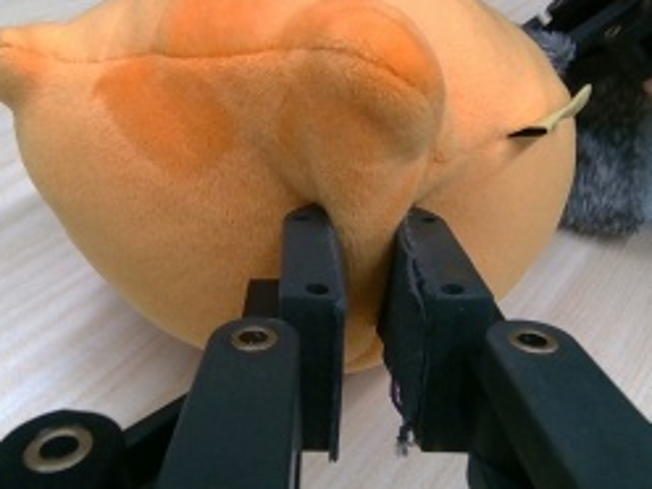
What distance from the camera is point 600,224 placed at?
9.17 inches

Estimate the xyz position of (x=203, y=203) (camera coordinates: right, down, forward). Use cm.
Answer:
(-2.2, -0.7, 10.0)

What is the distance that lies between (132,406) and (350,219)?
0.336ft

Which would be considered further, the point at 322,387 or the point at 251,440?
the point at 322,387

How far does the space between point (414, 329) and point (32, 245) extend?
15.6 cm

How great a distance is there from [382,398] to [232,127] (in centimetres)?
11.1

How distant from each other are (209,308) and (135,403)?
0.216ft

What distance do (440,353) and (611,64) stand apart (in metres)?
0.16

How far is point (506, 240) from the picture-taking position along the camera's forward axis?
4.80 inches

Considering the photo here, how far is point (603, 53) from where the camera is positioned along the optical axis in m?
0.20

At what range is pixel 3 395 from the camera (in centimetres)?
15.6

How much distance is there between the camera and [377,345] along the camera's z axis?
0.376 ft

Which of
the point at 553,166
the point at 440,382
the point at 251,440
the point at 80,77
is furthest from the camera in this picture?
the point at 553,166

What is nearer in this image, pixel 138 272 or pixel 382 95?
pixel 382 95

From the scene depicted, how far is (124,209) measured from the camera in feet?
0.34

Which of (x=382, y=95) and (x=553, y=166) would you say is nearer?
(x=382, y=95)

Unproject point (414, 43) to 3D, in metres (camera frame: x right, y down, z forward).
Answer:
(0.013, -0.030, 0.085)

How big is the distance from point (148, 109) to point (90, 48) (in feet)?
0.07

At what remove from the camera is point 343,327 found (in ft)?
0.26

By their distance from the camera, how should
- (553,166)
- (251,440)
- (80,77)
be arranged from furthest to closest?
(553,166) > (80,77) > (251,440)

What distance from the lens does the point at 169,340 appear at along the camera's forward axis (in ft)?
0.58

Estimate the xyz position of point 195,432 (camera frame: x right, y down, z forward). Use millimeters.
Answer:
(-13, 18, 56)

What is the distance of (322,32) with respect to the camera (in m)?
0.08
